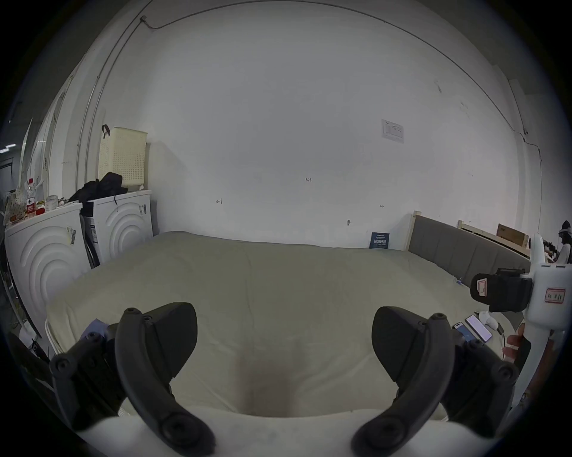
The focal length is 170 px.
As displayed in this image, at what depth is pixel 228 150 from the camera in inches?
42.19

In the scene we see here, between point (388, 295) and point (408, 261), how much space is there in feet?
1.688

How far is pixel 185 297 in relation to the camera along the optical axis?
491 mm

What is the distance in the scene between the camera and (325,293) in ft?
2.031

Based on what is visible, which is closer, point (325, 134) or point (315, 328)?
point (315, 328)

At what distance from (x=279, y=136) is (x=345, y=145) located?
47.1cm

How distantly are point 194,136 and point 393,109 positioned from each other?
1.597 metres

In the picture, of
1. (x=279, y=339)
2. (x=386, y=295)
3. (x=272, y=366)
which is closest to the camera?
(x=272, y=366)

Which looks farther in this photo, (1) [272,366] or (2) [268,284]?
(2) [268,284]

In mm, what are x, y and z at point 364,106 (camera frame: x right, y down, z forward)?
(597, -944, 981)

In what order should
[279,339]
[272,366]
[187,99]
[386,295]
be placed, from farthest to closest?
[187,99], [386,295], [279,339], [272,366]

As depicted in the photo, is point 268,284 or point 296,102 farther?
point 296,102

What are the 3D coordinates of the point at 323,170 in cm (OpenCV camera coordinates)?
(25.7, -41.0, 111.6)

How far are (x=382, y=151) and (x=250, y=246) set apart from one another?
1195 millimetres

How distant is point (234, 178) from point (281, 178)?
0.339m

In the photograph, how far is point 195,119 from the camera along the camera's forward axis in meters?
1.001

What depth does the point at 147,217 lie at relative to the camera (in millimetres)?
1027

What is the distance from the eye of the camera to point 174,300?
46.2cm

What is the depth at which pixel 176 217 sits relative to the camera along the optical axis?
3.918 ft

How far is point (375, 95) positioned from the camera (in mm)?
949

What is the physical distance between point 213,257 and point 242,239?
0.412 meters

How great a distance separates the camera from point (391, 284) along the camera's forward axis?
0.678 metres

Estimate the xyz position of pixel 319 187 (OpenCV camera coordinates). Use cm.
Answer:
(22.8, -29.3, 114.5)
